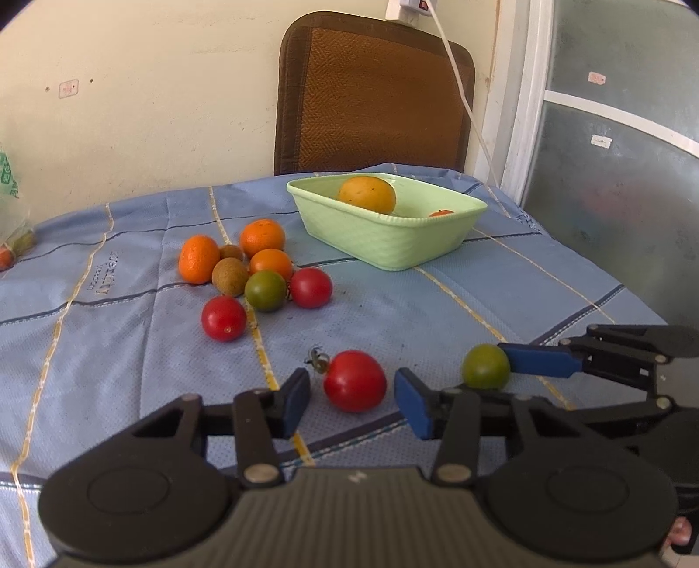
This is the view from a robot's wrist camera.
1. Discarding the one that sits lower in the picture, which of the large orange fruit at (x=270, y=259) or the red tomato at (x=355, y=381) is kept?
the large orange fruit
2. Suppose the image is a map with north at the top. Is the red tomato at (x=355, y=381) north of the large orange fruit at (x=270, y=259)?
no
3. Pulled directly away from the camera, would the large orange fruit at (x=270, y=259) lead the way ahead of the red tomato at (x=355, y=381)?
yes
